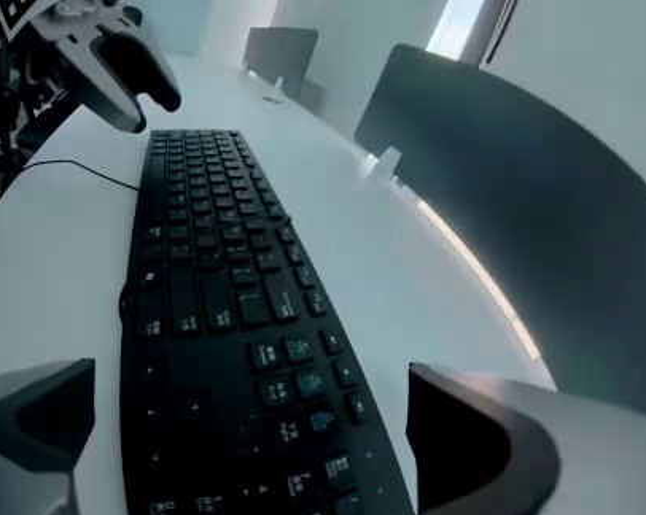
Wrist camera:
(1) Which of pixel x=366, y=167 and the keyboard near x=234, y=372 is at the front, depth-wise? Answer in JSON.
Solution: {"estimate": "keyboard near x=234, y=372"}
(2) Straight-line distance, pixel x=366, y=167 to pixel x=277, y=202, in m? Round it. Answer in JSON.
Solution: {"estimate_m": 0.32}
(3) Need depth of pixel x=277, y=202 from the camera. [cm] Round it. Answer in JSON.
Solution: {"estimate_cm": 22}
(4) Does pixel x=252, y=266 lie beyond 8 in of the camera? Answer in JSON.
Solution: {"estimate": false}
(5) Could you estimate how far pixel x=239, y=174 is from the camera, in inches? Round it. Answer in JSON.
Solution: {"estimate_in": 9}
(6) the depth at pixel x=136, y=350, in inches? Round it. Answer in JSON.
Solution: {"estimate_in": 4}
